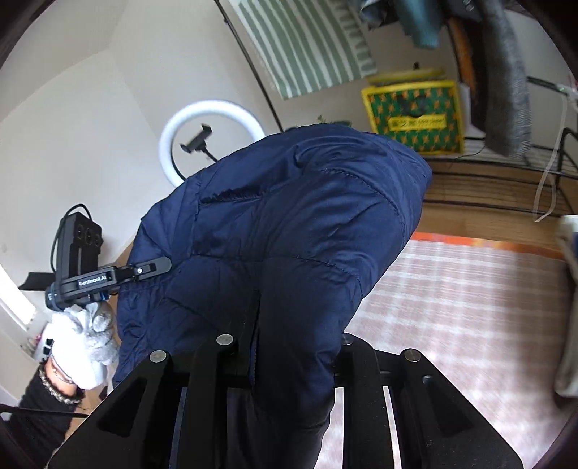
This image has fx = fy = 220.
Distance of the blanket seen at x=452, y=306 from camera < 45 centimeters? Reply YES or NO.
YES

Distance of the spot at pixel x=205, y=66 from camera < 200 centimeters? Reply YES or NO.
YES

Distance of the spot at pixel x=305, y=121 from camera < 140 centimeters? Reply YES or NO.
YES

